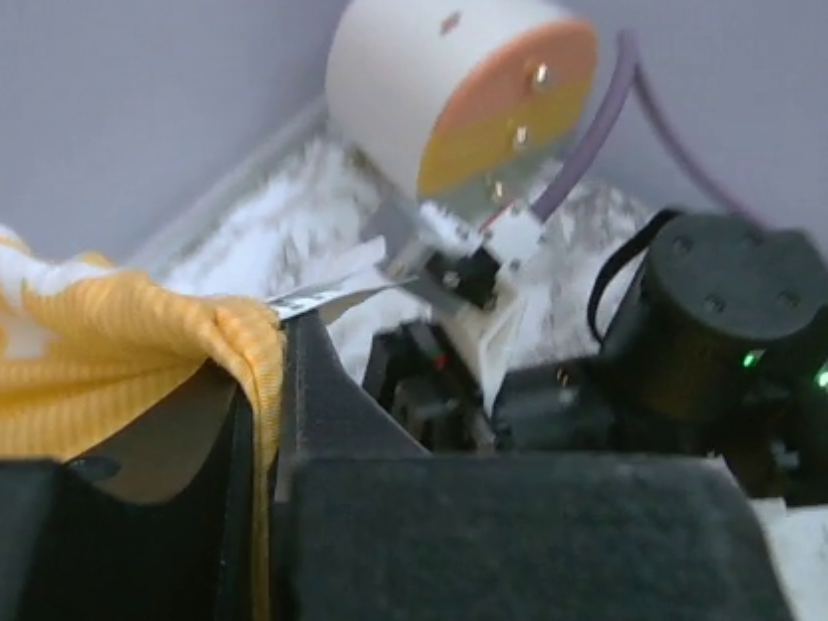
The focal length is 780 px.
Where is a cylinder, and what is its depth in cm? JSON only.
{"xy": [462, 66], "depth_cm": 69.5}
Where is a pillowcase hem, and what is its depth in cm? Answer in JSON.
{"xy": [253, 371], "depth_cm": 10.5}
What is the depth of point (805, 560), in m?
0.662
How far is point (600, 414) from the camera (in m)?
0.309
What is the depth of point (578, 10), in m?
0.879
